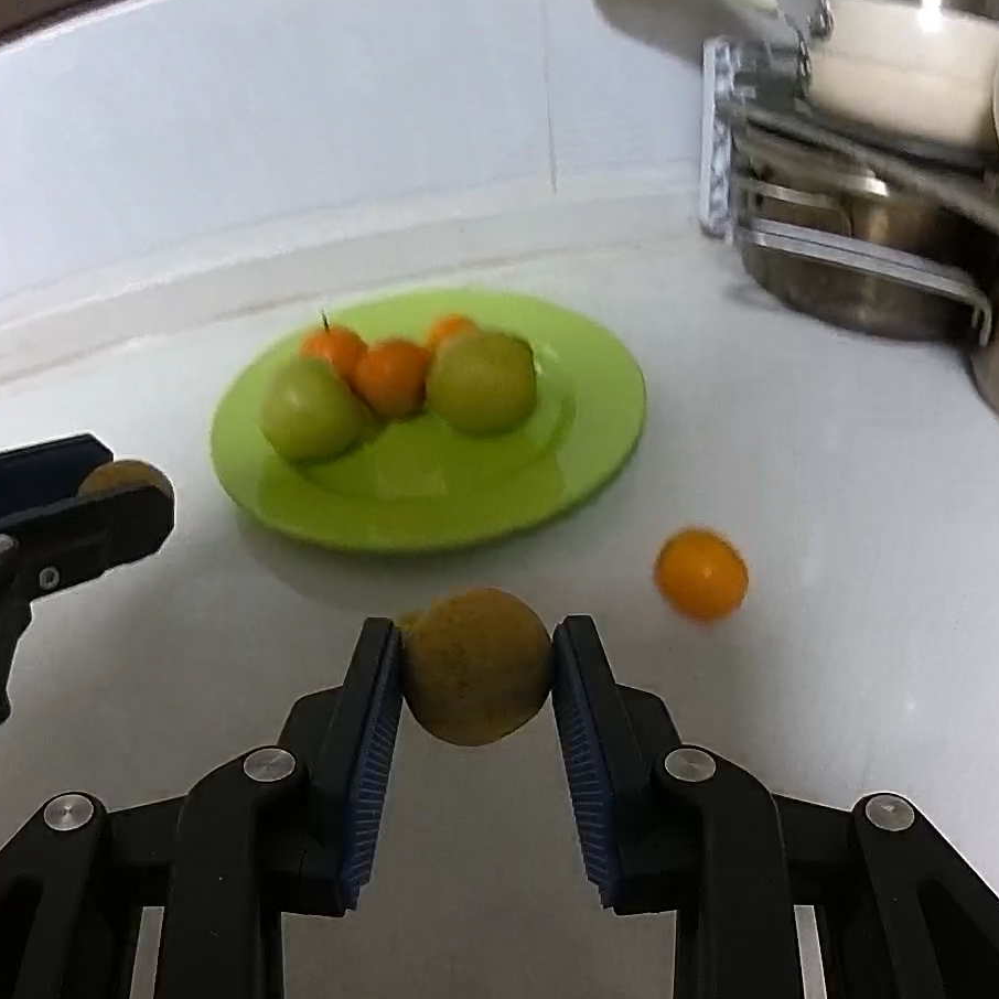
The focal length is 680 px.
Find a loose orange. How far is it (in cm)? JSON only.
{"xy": [701, 572], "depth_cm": 22.6}
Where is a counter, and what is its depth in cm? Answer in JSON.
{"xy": [854, 633], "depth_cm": 22.3}
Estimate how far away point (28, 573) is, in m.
0.111
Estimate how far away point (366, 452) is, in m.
0.325
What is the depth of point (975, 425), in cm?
31.1
